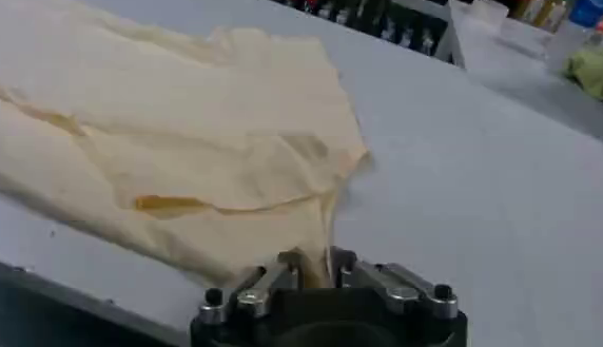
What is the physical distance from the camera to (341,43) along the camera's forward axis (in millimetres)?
586

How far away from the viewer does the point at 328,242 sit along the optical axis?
26.5 cm

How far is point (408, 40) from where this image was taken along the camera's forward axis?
138.3 centimetres

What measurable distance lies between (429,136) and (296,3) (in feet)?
3.704

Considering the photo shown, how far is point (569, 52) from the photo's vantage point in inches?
30.70

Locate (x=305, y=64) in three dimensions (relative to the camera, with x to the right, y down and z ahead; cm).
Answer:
(0.5, -14.8, 48.3)

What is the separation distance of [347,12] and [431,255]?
134.6 centimetres

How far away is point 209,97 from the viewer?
1.260 ft

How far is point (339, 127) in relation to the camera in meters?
0.391

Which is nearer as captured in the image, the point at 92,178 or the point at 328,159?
the point at 92,178

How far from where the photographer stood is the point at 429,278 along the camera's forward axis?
27.2 centimetres

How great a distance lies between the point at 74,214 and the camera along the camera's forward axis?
24.2 centimetres

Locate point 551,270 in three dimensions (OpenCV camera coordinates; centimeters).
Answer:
(23.1, 8.9, 31.1)

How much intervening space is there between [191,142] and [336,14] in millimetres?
1263

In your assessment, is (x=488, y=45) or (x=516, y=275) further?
(x=488, y=45)

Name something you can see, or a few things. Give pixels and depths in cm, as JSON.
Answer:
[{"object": "T-shirt", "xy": [178, 121], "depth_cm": 34.0}]

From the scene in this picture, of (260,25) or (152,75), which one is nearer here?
(152,75)

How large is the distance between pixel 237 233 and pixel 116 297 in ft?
0.281
